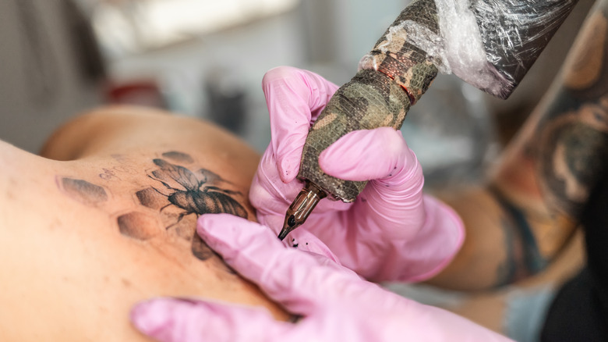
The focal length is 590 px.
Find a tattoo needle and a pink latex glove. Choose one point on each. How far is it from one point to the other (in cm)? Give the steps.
Tattoo needle: pixel (302, 208), depth ≈ 27.9 cm
Pink latex glove: pixel (380, 207), depth ≈ 31.2 cm
Offset across the image ≈ 4.2 cm
Depth offset = 31.2 − 27.9 = 3.3 cm
Total distance = √(offset across the image² + depth offset²) = √(4.2² + 3.3²) = 5.3 cm
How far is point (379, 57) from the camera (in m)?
0.287
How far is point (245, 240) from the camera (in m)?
0.272
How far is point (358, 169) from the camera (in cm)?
27.0
